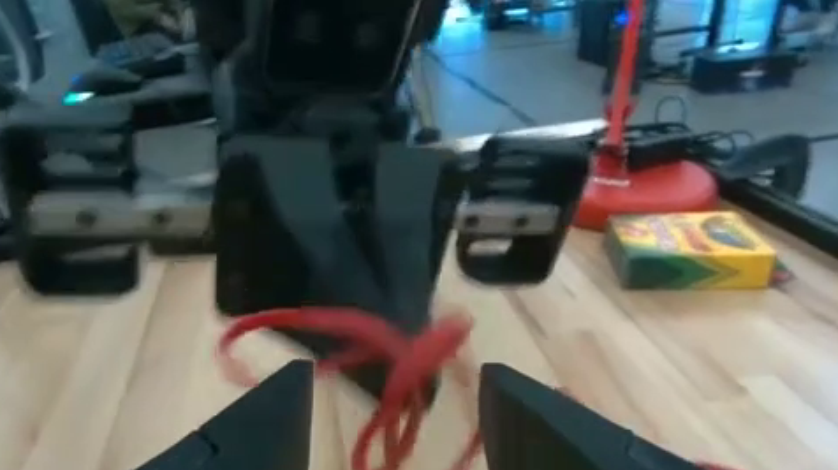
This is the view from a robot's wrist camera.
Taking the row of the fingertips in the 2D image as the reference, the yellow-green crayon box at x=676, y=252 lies above it.
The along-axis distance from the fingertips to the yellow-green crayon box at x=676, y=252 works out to 291 millimetres.
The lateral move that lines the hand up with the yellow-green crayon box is 220 millimetres to the right.
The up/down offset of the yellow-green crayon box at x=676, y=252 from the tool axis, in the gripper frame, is 64 millimetres down.
